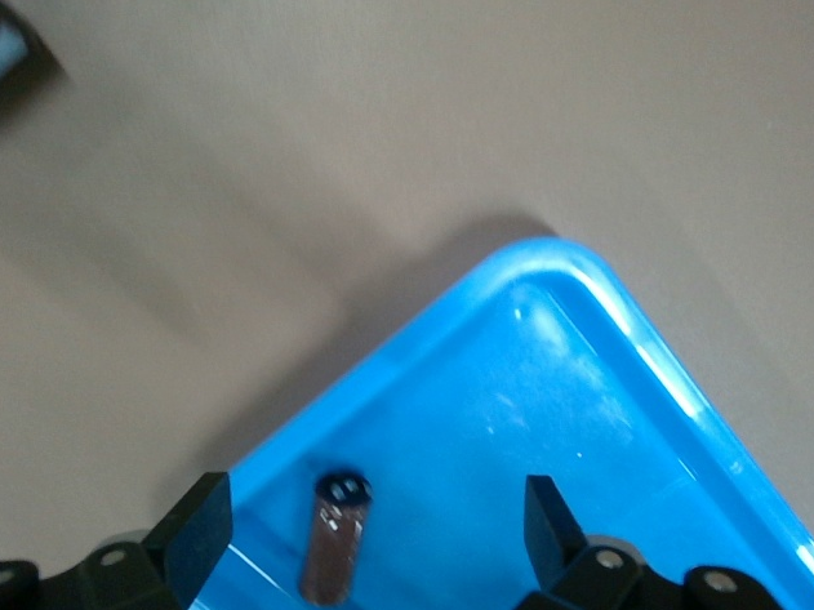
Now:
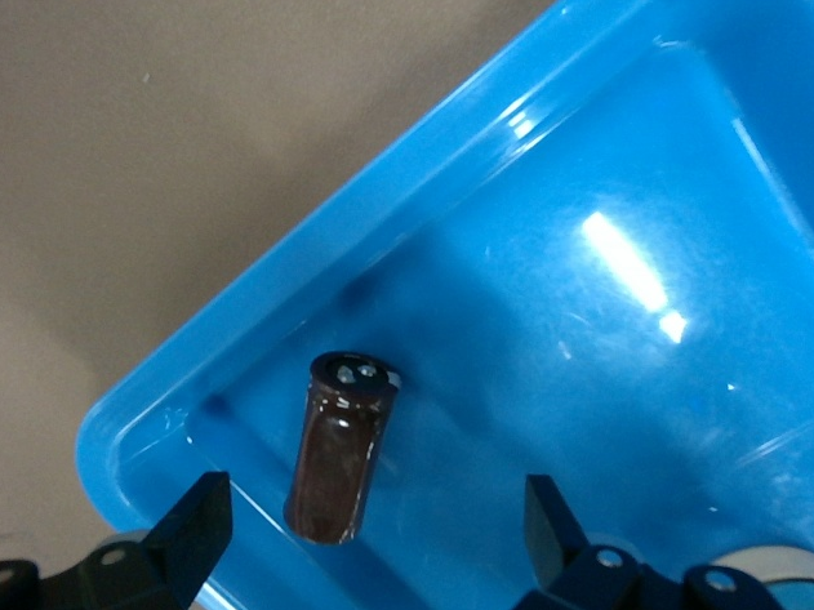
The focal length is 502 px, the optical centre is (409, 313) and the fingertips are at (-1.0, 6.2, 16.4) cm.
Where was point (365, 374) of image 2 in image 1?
[350, 489]
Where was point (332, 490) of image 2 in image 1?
[332, 569]
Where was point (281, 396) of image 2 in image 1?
[291, 506]
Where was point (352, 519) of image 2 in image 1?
[347, 587]
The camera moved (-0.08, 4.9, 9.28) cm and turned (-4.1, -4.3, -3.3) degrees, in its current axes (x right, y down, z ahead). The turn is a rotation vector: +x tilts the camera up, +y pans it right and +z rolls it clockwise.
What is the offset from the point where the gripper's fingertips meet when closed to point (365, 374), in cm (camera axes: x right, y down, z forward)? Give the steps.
In image 1: (350, 489)
Lens distortion: small
Without the rotation = (350, 489) rotated by (4.1, 4.3, 3.3) degrees = (380, 446)
Parallax in y = 446 - 374 = 72 px
Pixels from centre = 446 - 313 = 133 px
Depth = (focal length * move down - pixels from centre * move ahead) / parallax = (502 * 4.9 - 133 * 9.28) / 72 = (2459.8 - 1234.24) / 72 = 1225.56 / 72 = 17.0 cm
Right of the camera = (x - centre x) * depth / focal length = (365 - 409) * 17.0 / 502 = -1.5 cm
Down from the camera = (y - centre y) * depth / focal length = (374 - 313) * 17.0 / 502 = 2.1 cm
From the fingertips = (right, down, depth) - fingertips = (-1.5, 2.1, 17.0) - (-1.0, 6.2, 16.4) = (-0.5, -4.1, 0.6) cm
Would closing now pinch that exact spot? no
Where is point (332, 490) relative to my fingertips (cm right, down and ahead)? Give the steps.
In image 1: (332, 569)
Lens distortion: small, but the point shifts too little to triangulate reliably
Depth by eye ~ 16.2 cm
Right of the camera = (x - centre x) * depth / focal length = (332 - 409) * 16.2 / 502 = -2.5 cm
Down from the camera = (y - centre y) * depth / focal length = (490 - 313) * 16.2 / 502 = 5.7 cm
From the fingertips = (right, down, depth) - fingertips = (-2.5, 5.7, 16.2) - (-1.0, 6.2, 16.4) = (-1.5, -0.5, -0.2) cm
Would closing now pinch that exact spot? yes
